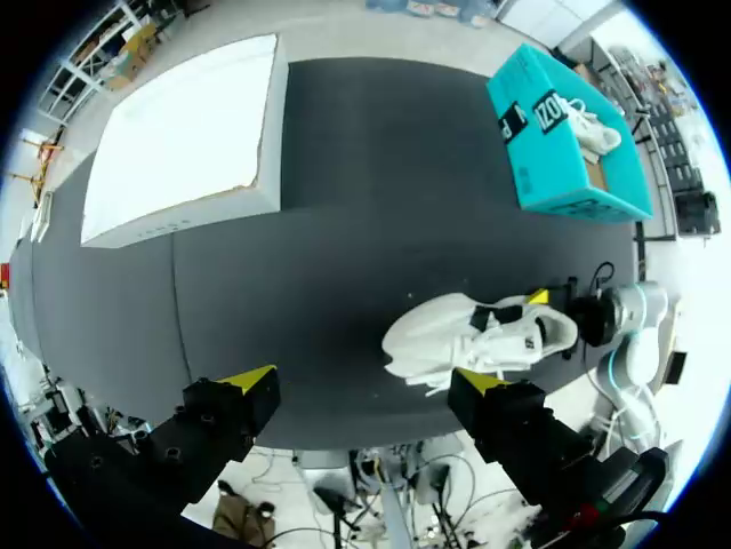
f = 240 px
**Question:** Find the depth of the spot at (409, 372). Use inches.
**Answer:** Close to 11 in.

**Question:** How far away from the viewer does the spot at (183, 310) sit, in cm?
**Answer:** I'd say 30 cm.

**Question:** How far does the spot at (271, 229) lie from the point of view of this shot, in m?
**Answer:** It's 0.31 m away.

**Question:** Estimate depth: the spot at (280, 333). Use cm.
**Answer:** 32 cm, roughly.

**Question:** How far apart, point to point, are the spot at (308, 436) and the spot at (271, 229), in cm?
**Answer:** About 33 cm.

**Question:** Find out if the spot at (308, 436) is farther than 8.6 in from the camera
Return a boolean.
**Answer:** true

